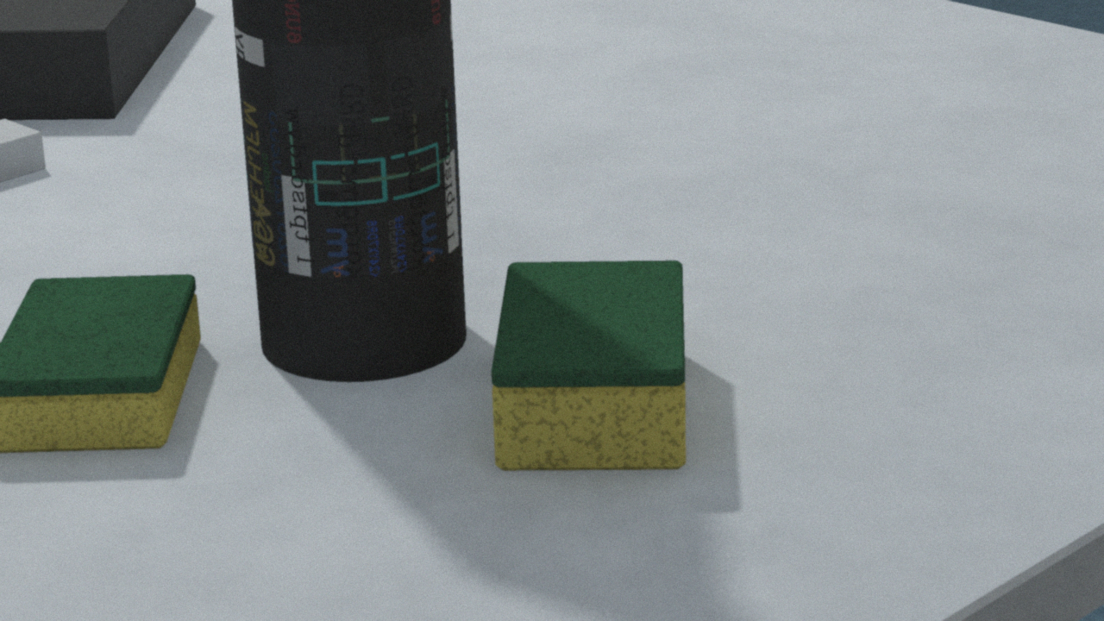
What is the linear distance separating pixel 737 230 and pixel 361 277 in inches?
7.97

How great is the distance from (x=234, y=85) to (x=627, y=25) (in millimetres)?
216

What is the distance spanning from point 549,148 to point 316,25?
0.952ft

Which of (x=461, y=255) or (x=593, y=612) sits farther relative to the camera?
(x=461, y=255)

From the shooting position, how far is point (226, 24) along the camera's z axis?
4.166 ft

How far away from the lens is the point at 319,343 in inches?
32.84

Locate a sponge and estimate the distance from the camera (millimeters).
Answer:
[97,362], 793 millimeters

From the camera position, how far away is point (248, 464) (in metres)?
0.780

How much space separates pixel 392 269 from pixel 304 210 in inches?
1.48

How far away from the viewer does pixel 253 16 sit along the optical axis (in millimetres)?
798

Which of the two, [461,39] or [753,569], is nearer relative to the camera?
[753,569]

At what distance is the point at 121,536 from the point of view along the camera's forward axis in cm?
73.6

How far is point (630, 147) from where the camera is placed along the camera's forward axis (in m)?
1.064

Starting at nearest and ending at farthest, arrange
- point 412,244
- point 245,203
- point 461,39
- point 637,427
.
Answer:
point 637,427, point 412,244, point 245,203, point 461,39

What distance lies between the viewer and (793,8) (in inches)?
49.89

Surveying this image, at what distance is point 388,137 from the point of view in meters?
0.806

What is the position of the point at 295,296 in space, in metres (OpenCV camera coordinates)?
(-0.091, -0.005, 0.831)

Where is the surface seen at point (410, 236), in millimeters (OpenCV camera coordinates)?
(-50, -26, 823)
